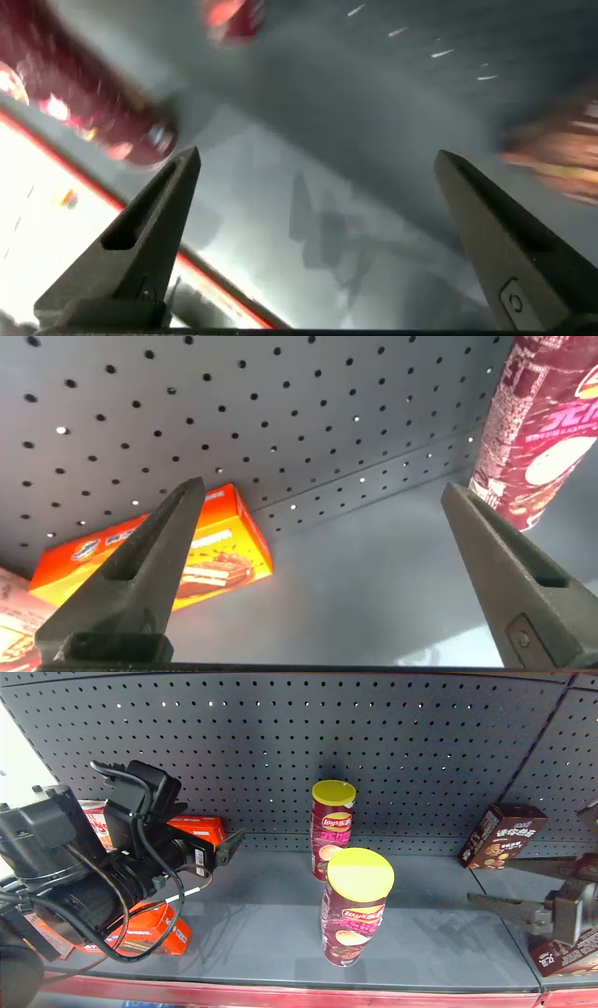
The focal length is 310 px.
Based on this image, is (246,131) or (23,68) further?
(246,131)

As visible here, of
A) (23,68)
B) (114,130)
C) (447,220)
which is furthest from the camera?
(447,220)

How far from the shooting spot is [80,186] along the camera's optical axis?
31.4cm

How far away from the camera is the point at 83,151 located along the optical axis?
1.064 feet

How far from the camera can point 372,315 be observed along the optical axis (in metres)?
0.274

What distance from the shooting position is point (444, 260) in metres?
0.292

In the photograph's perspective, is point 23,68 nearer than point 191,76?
Yes

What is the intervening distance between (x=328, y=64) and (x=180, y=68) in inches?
6.97

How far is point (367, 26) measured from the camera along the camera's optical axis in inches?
14.96

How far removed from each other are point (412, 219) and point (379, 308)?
3.58 inches

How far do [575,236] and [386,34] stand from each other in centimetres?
29.3

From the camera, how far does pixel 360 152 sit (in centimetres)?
32.9

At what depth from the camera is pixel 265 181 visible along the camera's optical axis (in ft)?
1.040

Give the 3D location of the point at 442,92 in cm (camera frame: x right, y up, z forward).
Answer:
(16.6, 8.6, 34.6)

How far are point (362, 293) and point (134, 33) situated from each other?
404mm

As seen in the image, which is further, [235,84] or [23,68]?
[235,84]

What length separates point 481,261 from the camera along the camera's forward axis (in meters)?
0.093

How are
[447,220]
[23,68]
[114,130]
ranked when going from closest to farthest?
1. [23,68]
2. [114,130]
3. [447,220]

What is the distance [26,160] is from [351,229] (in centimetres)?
34.6

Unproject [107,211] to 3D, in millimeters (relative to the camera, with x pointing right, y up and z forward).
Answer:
(-192, -45, 308)

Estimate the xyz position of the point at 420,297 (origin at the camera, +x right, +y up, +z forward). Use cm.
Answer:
(11.5, -12.0, 28.0)

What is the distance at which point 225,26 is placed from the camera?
0.340 metres

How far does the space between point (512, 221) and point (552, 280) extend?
22 millimetres
